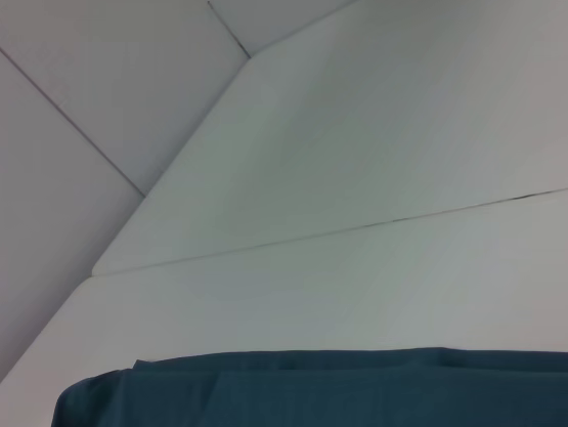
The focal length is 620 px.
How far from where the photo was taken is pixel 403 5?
0.968 m

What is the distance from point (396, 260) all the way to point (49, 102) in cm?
77.6

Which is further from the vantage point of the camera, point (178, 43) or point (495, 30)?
point (178, 43)

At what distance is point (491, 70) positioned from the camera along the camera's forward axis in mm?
643

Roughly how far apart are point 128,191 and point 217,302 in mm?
549

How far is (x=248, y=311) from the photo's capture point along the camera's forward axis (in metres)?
0.606

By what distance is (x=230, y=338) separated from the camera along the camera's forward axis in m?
0.591

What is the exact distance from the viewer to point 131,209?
1149 millimetres

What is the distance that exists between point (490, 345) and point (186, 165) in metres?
0.789

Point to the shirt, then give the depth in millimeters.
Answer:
(352, 412), 420 millimeters

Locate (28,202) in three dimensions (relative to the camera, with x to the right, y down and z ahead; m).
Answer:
(-0.428, -0.019, 1.041)

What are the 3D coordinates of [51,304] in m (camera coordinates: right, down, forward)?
(-0.398, 0.156, 1.061)

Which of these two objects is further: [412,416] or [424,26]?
[424,26]

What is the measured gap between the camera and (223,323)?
620 millimetres

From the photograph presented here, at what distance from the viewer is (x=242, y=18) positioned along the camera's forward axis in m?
1.260

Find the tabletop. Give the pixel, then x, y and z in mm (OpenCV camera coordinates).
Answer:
(373,218), at (84, 5, 583)

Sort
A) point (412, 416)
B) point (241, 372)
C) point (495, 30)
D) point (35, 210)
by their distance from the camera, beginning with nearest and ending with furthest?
point (412, 416) → point (241, 372) → point (495, 30) → point (35, 210)

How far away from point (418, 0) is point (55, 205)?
0.678 m

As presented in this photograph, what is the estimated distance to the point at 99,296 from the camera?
0.900 m
